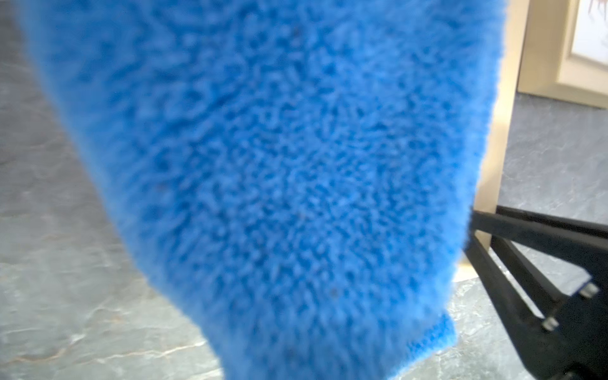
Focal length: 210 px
* **distance camera to the surface at (486, 345):** 0.196m
* **depth to the surface at (555, 348):** 0.079m
* **the surface at (58, 291)/the surface at (549, 60) farther from lens:** the surface at (549, 60)
* **the surface at (55, 210) depth value:** 0.086m
* **dist the surface at (58, 291) to the surface at (55, 210):** 0.034m
